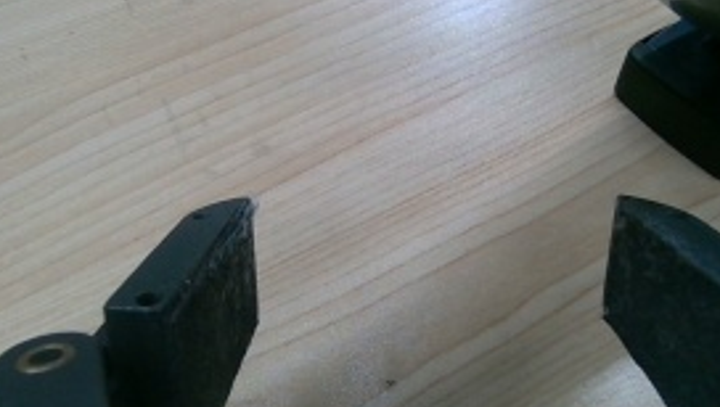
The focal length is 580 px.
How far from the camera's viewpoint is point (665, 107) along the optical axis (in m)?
0.152

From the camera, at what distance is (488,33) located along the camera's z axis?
7.63 inches

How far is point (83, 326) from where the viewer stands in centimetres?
14.3

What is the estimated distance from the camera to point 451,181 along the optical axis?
156mm

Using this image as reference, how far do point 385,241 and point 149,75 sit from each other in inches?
4.38

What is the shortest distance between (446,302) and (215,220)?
65 mm

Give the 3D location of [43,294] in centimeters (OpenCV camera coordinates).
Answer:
(-8.2, 2.4, 15.0)

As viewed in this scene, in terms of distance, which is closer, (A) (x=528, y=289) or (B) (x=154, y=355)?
(B) (x=154, y=355)

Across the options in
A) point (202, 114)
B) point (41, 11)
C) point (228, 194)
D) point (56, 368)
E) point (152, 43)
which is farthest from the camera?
point (41, 11)

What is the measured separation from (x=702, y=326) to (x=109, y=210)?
0.149 metres

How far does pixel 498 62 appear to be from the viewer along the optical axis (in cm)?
18.4

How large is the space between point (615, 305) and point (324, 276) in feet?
0.221

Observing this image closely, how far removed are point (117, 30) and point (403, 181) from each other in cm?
13.7

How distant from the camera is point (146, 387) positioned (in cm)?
6.8

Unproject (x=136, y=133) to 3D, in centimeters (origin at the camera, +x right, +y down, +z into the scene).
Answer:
(-7.1, -2.2, 18.4)

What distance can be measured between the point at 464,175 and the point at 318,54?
0.240 ft

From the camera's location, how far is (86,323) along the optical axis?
0.143m

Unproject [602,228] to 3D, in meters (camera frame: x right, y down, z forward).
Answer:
(0.060, 0.006, 0.141)

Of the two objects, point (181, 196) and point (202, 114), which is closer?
point (181, 196)

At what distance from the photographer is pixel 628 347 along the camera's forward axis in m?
0.106

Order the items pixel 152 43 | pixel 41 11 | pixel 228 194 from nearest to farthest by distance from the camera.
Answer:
pixel 228 194
pixel 152 43
pixel 41 11

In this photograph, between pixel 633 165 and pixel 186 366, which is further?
pixel 633 165

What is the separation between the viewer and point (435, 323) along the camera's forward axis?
13.2 centimetres
